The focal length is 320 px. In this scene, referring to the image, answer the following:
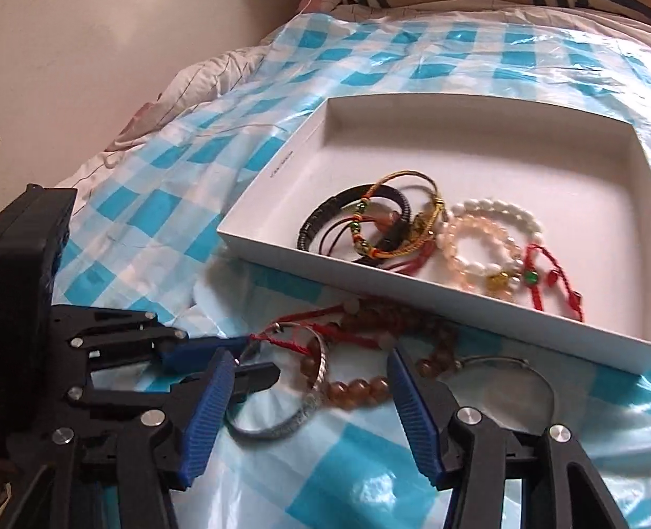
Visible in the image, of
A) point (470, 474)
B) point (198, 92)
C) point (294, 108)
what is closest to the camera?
point (470, 474)

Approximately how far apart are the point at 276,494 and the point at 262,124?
1.238 feet

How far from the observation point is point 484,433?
67 mm

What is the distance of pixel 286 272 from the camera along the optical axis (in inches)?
8.60

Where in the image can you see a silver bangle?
[303, 411]

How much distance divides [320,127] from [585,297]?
267 mm

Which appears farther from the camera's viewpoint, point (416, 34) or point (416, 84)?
point (416, 34)

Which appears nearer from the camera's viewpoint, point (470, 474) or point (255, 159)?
point (470, 474)

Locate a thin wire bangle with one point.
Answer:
[509, 364]

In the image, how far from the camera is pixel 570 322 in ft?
0.348

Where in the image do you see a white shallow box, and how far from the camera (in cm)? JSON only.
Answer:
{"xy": [466, 302], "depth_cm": 13.9}

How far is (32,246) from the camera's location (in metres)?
0.061

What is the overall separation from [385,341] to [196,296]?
0.132 metres

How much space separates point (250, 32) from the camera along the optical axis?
825mm

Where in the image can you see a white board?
(45, 70)

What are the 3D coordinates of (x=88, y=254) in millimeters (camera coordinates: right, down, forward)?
(-284, -14, 313)

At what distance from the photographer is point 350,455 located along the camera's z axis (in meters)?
0.132

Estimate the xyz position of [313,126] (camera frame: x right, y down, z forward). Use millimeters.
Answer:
(-10, -132, 290)

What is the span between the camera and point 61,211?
0.287 ft

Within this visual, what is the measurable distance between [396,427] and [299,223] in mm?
165

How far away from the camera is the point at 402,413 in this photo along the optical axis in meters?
0.097
